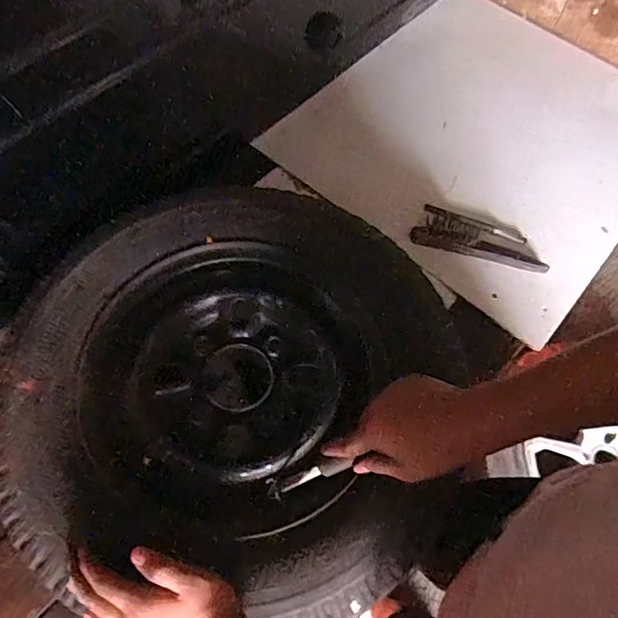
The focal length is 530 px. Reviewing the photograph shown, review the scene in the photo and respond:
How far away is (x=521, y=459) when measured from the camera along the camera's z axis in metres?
0.43

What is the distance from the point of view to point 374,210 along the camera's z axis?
0.81 m

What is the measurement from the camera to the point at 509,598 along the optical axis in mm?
352

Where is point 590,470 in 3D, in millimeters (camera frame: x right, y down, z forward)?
(193, 111, 361)

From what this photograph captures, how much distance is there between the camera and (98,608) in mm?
440

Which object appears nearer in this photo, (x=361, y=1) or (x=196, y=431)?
(x=196, y=431)

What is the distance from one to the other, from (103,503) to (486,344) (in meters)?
0.52

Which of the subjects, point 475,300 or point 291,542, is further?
point 475,300

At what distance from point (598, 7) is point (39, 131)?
3.167ft

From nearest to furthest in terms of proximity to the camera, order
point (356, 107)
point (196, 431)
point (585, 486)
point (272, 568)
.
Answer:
point (585, 486) → point (272, 568) → point (196, 431) → point (356, 107)

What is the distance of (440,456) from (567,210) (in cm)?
59.0

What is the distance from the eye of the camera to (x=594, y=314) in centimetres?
153.9

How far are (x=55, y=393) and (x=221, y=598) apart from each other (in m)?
0.27

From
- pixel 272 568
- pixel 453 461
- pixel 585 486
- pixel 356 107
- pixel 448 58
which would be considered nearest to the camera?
pixel 585 486

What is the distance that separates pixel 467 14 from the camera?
1028mm

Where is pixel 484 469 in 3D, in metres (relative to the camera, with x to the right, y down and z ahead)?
(0.144, 0.132, 0.434)

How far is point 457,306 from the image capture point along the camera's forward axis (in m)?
0.77

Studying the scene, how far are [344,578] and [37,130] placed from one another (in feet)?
1.81

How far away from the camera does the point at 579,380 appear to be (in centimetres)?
42.6

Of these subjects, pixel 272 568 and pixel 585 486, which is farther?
pixel 272 568

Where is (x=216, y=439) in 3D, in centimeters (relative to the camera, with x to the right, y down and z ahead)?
(-9.7, 13.7, 55.3)

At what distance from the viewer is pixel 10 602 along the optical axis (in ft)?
1.90

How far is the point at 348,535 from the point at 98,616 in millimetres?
229
